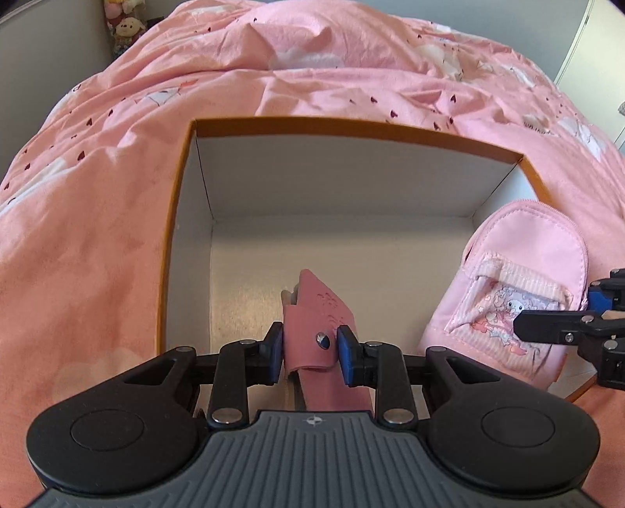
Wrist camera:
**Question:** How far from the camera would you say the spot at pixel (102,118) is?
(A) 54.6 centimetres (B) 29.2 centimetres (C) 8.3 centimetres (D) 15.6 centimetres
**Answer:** (B)

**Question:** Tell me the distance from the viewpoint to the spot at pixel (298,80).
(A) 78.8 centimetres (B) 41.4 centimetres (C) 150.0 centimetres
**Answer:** (B)

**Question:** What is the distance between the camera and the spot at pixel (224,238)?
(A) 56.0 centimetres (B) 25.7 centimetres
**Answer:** (B)

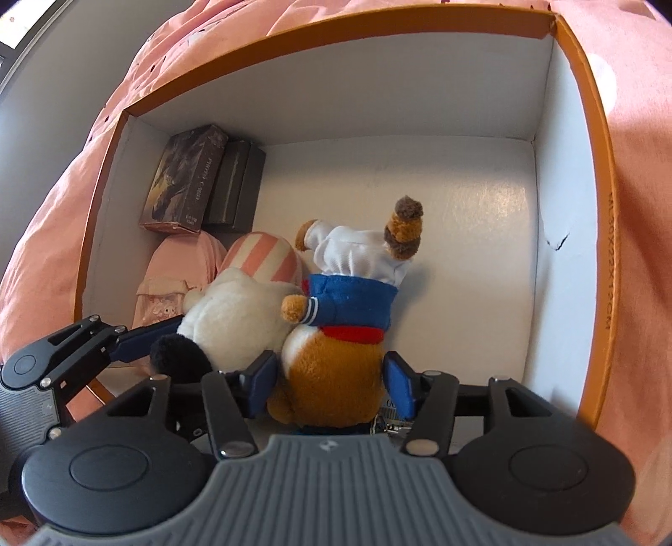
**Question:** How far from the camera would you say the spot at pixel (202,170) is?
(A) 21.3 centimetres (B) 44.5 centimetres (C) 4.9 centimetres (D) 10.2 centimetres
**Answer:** (A)

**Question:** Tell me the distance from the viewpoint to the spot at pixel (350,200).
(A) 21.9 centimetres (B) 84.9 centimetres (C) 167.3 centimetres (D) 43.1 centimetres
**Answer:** (A)

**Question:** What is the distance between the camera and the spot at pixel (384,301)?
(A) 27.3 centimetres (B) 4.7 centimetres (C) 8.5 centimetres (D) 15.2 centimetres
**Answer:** (D)

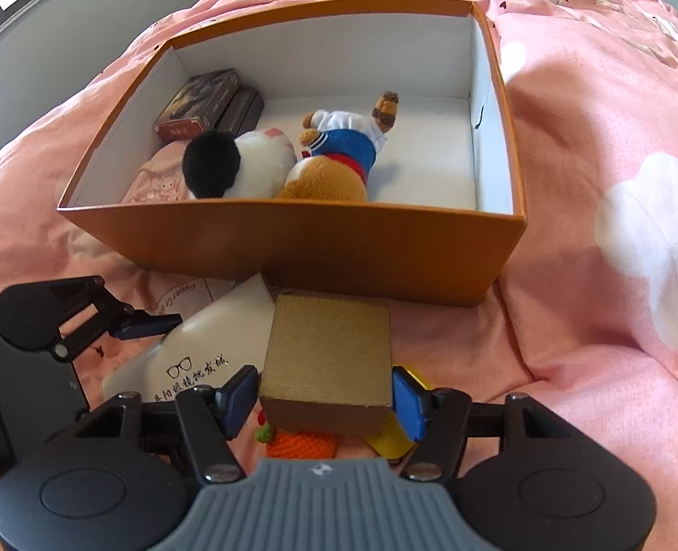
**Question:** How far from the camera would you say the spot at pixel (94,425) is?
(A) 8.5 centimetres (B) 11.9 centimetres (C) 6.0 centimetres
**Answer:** (C)

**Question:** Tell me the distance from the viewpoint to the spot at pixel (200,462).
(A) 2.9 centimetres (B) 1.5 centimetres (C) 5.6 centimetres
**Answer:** (C)

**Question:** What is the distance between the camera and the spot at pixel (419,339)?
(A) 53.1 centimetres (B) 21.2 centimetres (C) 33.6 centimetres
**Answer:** (B)

